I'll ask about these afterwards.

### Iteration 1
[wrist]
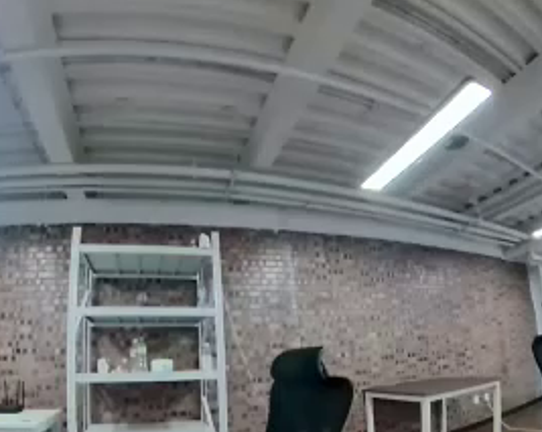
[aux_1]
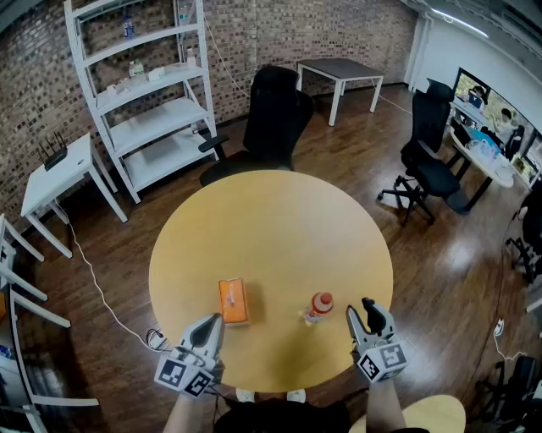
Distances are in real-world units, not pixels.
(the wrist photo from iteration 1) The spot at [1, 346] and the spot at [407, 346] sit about 4.0 m from each other.

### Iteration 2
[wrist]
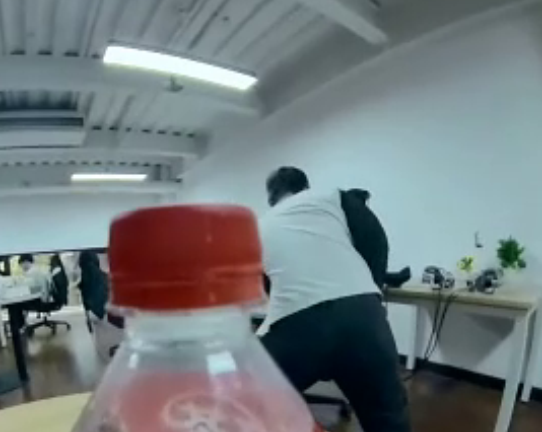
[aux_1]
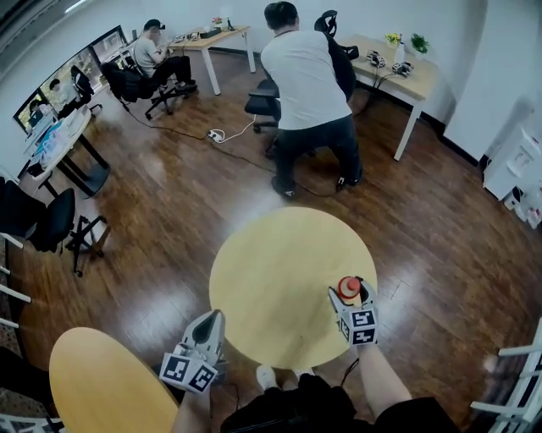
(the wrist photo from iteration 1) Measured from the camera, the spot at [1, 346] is 1.7 m away.
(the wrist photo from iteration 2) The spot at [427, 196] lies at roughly 2.4 m from the camera.
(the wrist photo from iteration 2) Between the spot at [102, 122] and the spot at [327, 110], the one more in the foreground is the spot at [327, 110].
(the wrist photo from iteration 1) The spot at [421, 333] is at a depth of 3.3 m.
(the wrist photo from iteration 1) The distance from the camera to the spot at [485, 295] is 4.1 m.
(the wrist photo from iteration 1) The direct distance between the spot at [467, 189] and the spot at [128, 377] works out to 4.3 m.
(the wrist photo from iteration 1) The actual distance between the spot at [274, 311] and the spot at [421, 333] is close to 1.9 m.
